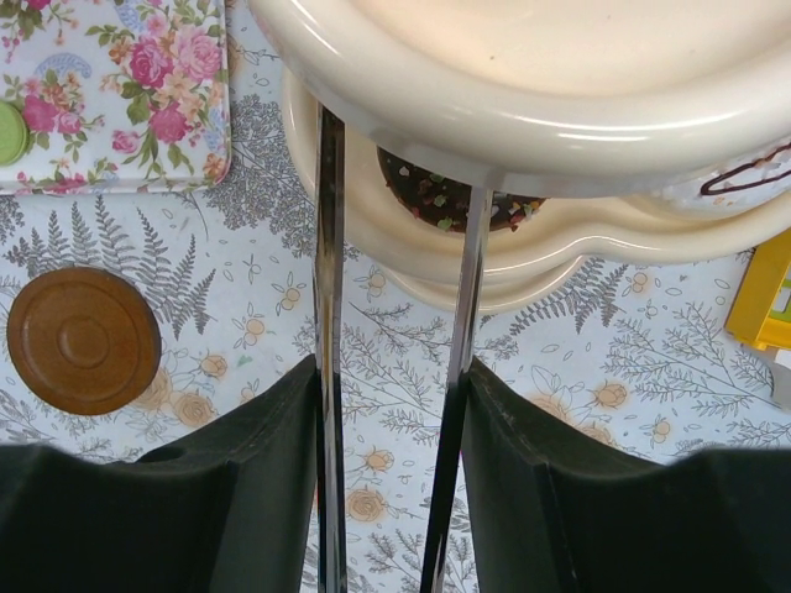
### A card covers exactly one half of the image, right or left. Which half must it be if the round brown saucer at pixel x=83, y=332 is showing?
right

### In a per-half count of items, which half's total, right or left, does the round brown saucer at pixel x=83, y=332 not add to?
right

